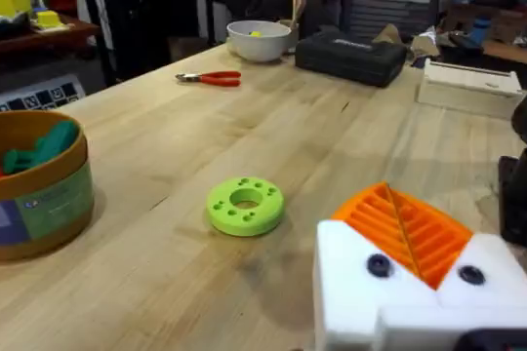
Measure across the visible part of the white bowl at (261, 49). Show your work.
True size ≈ 12.9 cm
Edge pixels: (231, 41), (287, 41)
Apparent size = 287 - 231 = 56 px
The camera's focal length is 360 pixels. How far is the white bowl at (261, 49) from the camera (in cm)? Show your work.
Depth = focal length × true size / apparent size = 360 × 12.9 / 56 = 82.9 cm
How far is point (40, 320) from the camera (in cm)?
29.4
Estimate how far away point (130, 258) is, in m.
0.35
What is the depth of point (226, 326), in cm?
30.2
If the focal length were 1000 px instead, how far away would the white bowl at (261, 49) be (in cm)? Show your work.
Depth = focal length × true size / apparent size = 1000 × 12.9 / 56 = 230.4 cm
